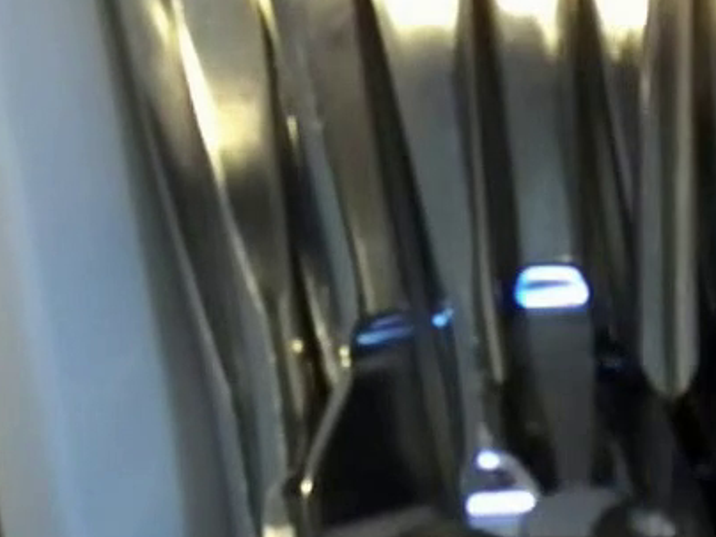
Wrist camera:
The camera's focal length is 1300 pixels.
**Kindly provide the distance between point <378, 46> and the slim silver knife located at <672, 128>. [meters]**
About 0.039 meters.

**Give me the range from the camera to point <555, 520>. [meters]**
0.167 meters from the camera.

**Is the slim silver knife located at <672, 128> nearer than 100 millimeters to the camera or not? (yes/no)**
no

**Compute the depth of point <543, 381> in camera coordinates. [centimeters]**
Around 16.8 centimeters.

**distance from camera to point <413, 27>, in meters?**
About 0.163 meters from the camera.

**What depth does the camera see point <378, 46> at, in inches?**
Roughly 6.5 inches.

